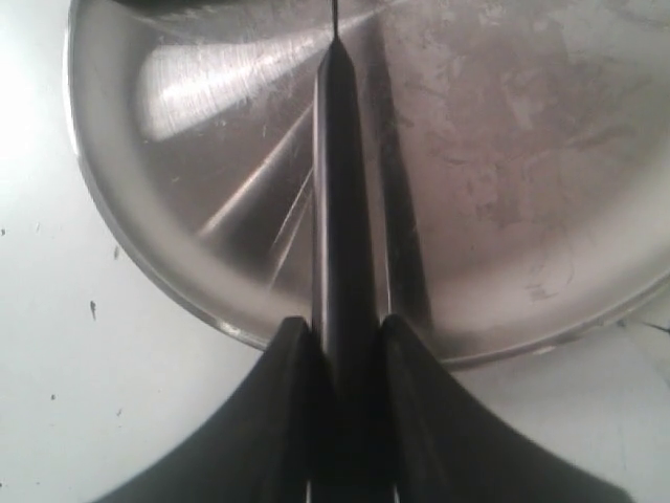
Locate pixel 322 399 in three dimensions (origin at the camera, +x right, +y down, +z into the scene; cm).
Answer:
(-0.2, 3.4, 10.4)

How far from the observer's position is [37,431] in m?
0.204

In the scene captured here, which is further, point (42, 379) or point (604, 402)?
point (42, 379)

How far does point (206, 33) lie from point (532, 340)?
0.173 m

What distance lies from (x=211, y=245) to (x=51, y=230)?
3.15 inches

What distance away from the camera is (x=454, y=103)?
18.5 cm

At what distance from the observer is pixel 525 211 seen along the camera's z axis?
17.1 centimetres

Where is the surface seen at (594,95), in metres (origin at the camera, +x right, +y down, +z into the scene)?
(0.087, -0.045, 0.173)

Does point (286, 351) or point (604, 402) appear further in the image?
point (604, 402)

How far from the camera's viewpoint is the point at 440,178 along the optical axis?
0.592 ft

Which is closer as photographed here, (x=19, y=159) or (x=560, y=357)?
(x=560, y=357)

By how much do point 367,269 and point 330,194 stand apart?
22 mm

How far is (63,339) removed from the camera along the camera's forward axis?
8.26 inches

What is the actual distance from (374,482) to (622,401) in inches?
3.85

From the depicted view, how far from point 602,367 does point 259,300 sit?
0.113m

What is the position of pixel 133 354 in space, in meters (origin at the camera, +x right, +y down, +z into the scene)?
(-0.077, 0.048, 0.200)

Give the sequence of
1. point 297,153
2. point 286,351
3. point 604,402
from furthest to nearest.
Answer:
point 297,153 > point 604,402 > point 286,351

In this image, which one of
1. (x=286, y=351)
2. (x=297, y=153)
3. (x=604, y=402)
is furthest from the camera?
(x=297, y=153)

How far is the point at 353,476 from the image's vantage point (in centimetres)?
9.6

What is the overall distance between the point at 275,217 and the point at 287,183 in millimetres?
13

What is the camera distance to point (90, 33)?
23.0 centimetres

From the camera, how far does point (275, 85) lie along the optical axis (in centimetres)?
20.3

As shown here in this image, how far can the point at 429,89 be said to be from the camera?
188 millimetres
